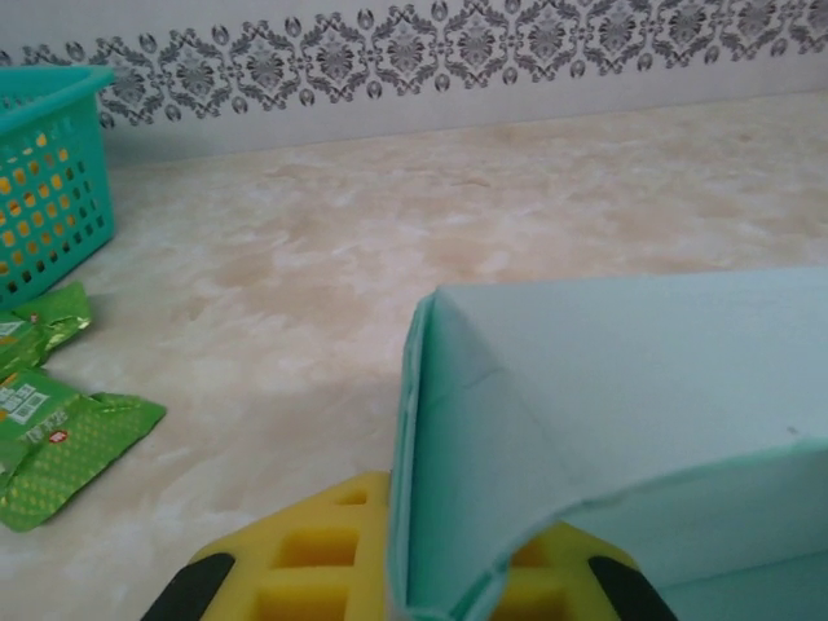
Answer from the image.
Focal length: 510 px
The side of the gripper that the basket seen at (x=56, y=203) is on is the left.
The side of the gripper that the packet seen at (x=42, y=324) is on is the left.
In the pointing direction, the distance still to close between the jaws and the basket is 0.232m.
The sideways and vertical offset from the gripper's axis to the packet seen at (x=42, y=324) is 0.194m to the left and 0.049m down.
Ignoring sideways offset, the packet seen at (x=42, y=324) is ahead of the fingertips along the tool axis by 0.166m.
